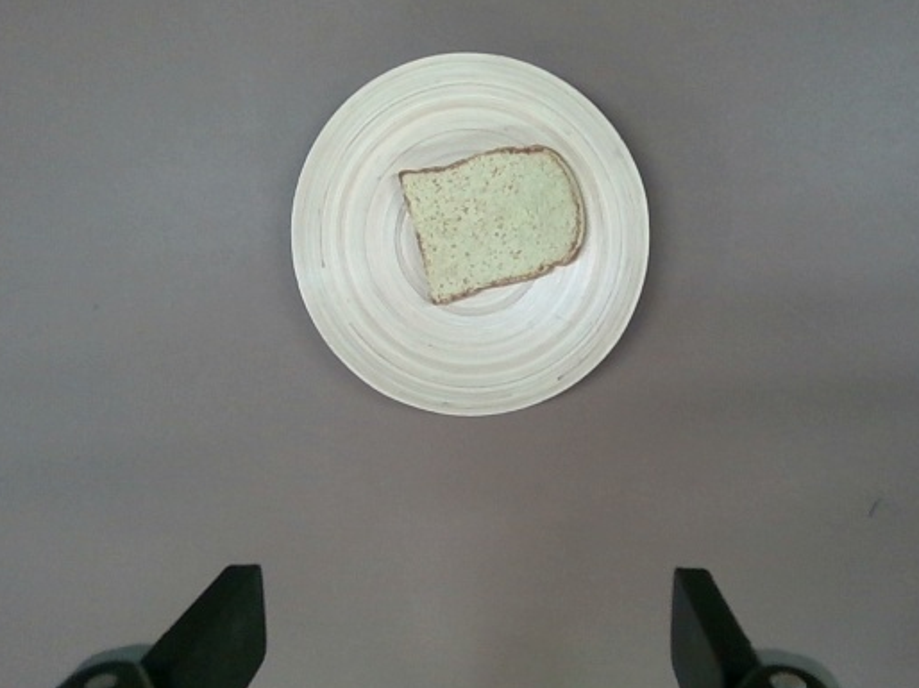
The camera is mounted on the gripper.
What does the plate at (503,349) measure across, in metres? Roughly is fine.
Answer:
0.30 m wide.
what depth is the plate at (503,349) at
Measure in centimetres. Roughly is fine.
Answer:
Close to 61 cm.
